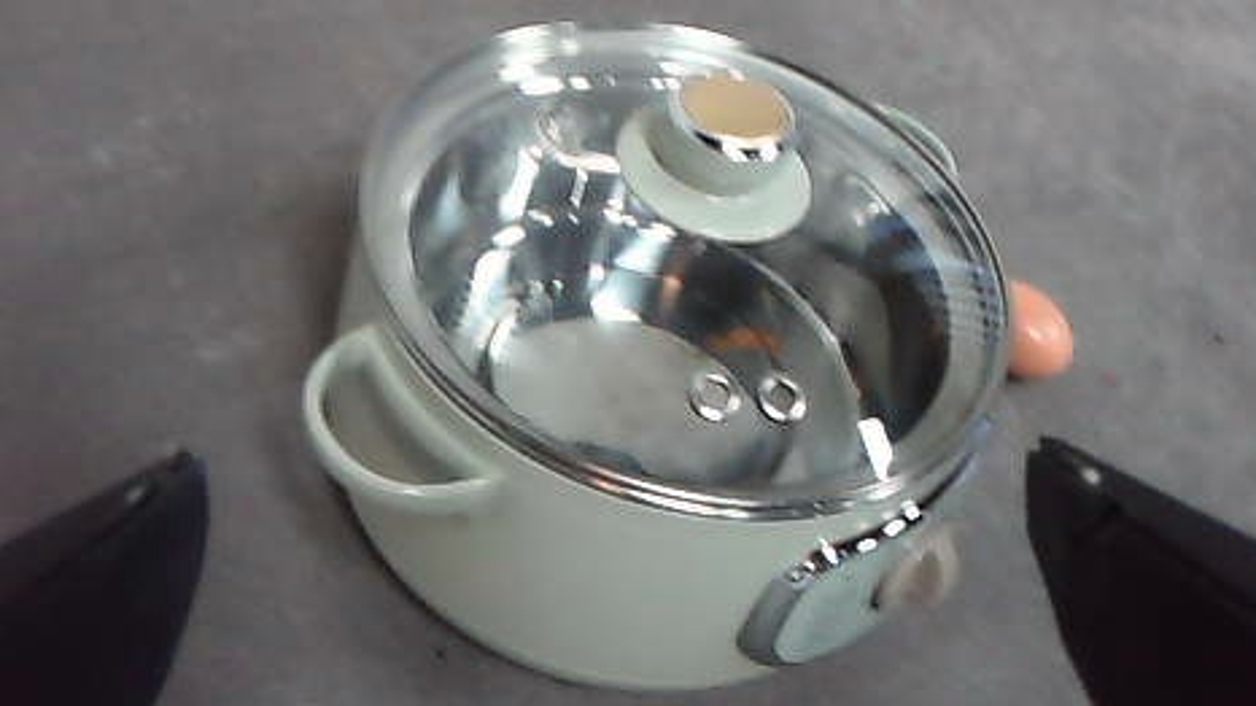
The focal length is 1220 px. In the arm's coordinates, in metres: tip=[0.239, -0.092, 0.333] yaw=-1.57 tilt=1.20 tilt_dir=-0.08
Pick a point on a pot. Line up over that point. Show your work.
Pot: at (548, 564)
Going straight down, the gripper lands: below the picture
Error right in the picture ≈ 0.023 m
Error up in the picture ≈ 0.136 m
Picture right, in the arm's axes = (cos(yaw), sin(yaw)) = (cos(-1.57), sin(-1.57)) = (0.001, -1.000)
Picture up, in the arm's axes = (-sin(yaw), cos(yaw)) = (1.000, 0.001)
Move = error right × picture right + error up × picture up = 0.023 × (0.001, -1.000) + 0.136 × (1.000, 0.001) = (0.136, -0.023) m
New position = tip + move = (0.239, -0.092) + (0.136, -0.023) = (0.375, -0.115) m
Distance to move = √(0.136² + (-0.023)²) = 0.138 m
Already lined up (within 0.02 m)? 0.138 ≥ 0.02, so no
